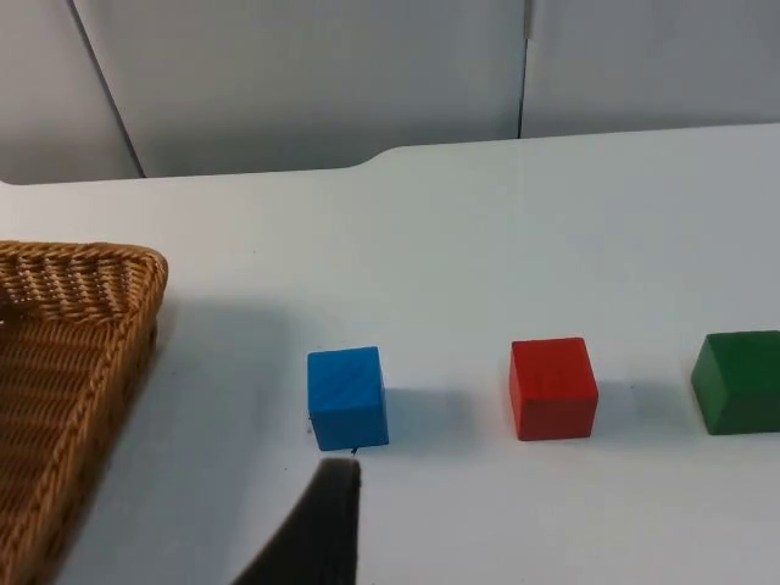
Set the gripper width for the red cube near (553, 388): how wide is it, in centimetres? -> 5.9 centimetres wide.
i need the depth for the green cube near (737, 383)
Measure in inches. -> Maybe 17.7 inches.
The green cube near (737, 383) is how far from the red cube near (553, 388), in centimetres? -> About 10.9 centimetres.
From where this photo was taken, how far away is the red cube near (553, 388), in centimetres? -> 45.6 centimetres.
